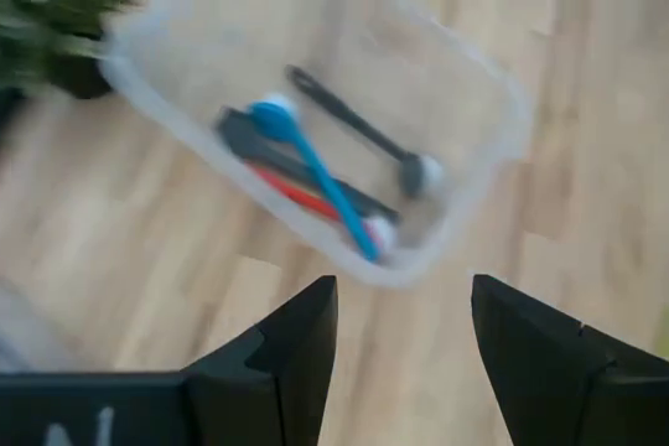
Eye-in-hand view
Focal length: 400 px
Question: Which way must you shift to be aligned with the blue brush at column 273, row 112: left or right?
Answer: left

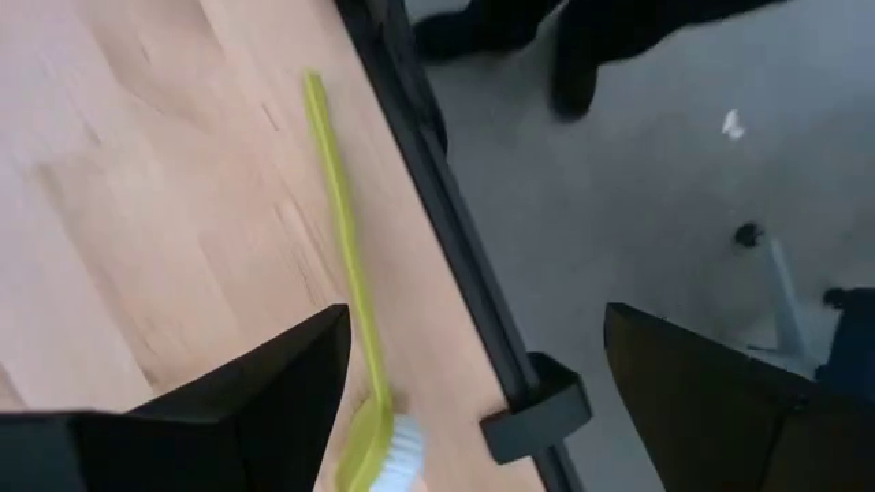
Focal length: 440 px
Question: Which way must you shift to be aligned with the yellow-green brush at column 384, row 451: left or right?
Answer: left

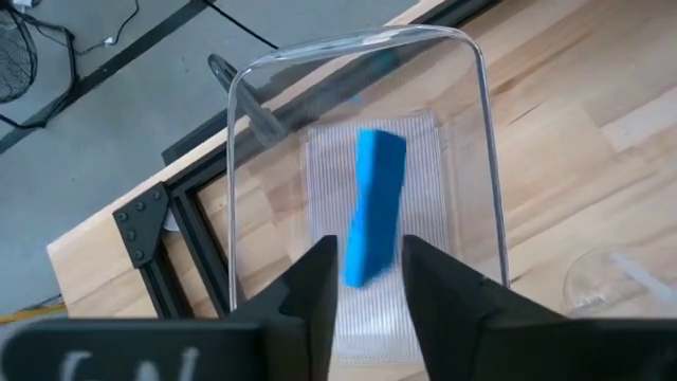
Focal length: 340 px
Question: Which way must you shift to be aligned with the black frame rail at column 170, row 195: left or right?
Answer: left

